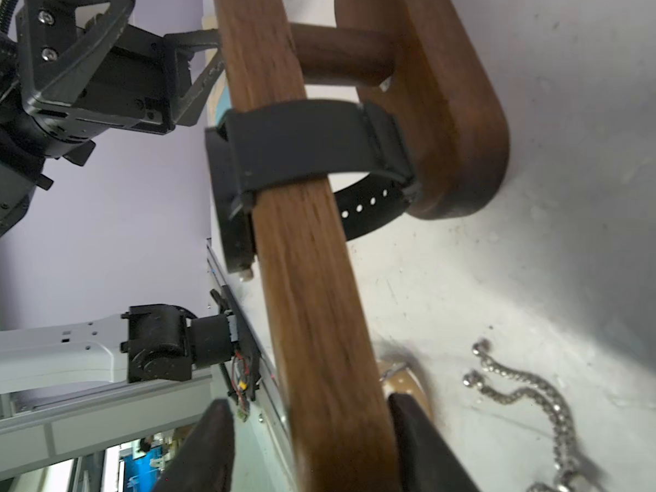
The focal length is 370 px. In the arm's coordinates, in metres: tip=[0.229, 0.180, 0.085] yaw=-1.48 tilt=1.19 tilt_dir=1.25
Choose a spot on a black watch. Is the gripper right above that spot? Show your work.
Black watch: pixel (302, 141)
Where the gripper would land: (514, 359)
Offset right in the picture ≈ -0.001 m
Offset up in the picture ≈ 0.065 m
Picture right, in the arm's axes = (cos(yaw), sin(yaw)) = (cos(-1.48), sin(-1.48)) = (0.091, -0.996)
Picture up, in the arm's axes = (-sin(yaw), cos(yaw)) = (0.996, 0.091)
Move = offset right * picture right + offset up * picture up = -0.001 * (0.091, -0.996) + 0.065 * (0.996, 0.091) = (0.065, 0.007) m
New position = tip + move = (0.229, 0.180) + (0.065, 0.007) = (0.294, 0.187) m
Distance to move = sqrt(0.065^2 + 0.007^2) = 0.065 m
Lined up (within 0.02 m)? 0.065 >= 0.02, so no
